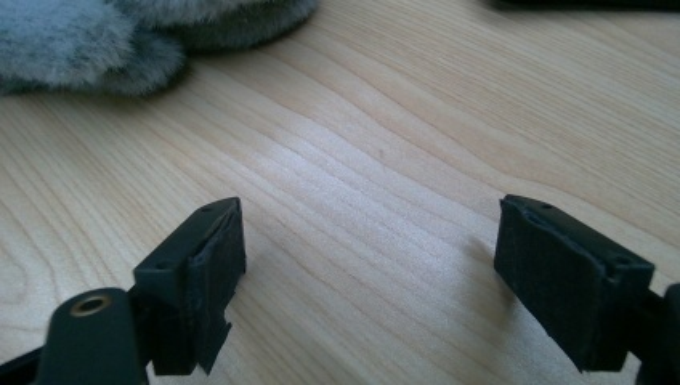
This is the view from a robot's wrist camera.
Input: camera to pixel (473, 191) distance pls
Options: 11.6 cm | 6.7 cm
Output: 11.6 cm
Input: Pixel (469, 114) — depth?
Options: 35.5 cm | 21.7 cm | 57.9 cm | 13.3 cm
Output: 13.3 cm
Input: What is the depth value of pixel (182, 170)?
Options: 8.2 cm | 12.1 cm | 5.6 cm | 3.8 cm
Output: 12.1 cm
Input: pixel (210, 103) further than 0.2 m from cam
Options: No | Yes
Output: No
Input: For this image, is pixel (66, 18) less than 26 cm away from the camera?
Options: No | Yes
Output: Yes
